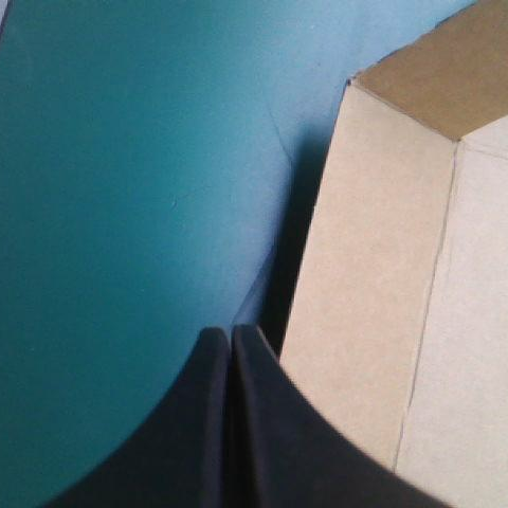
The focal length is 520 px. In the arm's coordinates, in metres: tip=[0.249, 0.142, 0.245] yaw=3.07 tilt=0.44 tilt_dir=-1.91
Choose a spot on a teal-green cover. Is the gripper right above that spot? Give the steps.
Teal-green cover: pixel (140, 131)
Where the gripper would land: (189, 305)
Error right in the image ≈ -0.025 m
Error up in the image ≈ 0.098 m
Image right, in the arm's axes = (cos(yaw), sin(yaw)) = (cos(3.07), sin(3.07)) = (-0.997, 0.072)
Image up, in the arm's axes = (-sin(yaw), cos(yaw)) = (-0.072, -0.997)
Move = error right × image right + error up × image up = -0.025 × (-0.997, 0.072) + 0.098 × (-0.072, -0.997) = (0.018, -0.100) m
Target = tip + move = (0.249, 0.142) + (0.018, -0.100) = (0.267, 0.042) m
Length of the move = √(0.018² + (-0.100)²) = 0.102 m
Lined up (within 0.02 m)? 0.102 ≥ 0.02, so no
